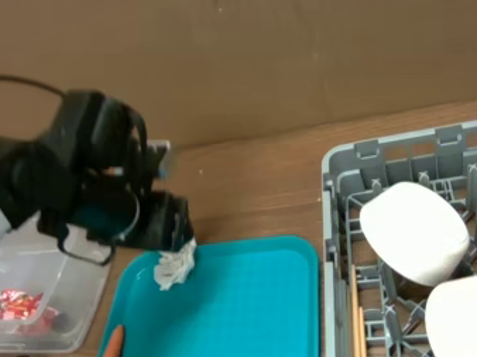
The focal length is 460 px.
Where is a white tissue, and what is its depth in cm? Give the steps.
Position in the image: (172, 268)
Edge pixels: (154, 276), (193, 258)
Apparent size = √((193 - 154)² + (276 - 258)²) = 43 px
Actual size ≈ 5.9 cm
Depth = focal length × actual size / apparent size = 460 × 5.9 / 43 = 63.1 cm
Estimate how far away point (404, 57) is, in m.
0.63
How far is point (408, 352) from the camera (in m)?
0.49
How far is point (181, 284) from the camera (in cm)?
65.5
